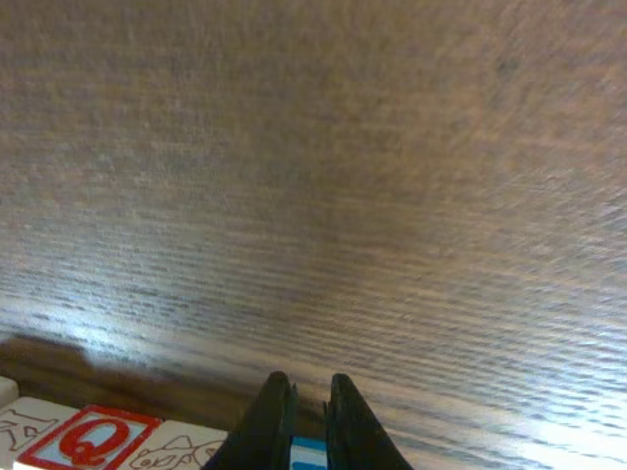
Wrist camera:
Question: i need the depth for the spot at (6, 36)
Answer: about 133 millimeters

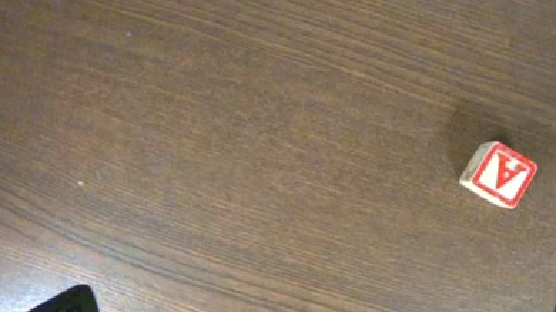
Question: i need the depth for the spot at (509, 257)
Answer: about 284 millimeters

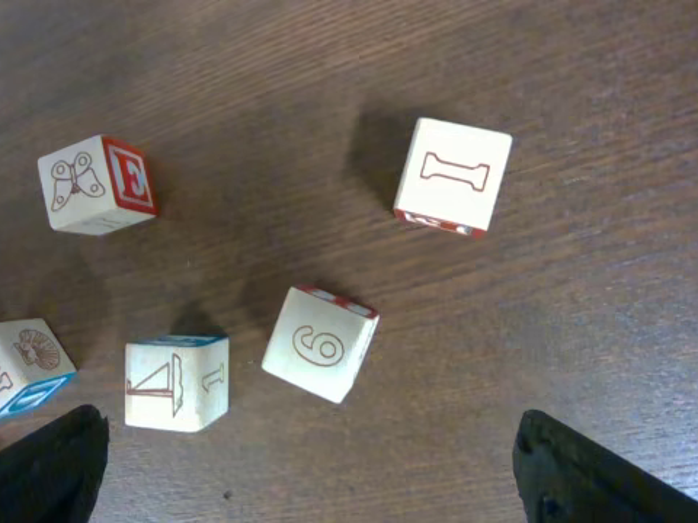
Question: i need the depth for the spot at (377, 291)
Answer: about 186 millimeters

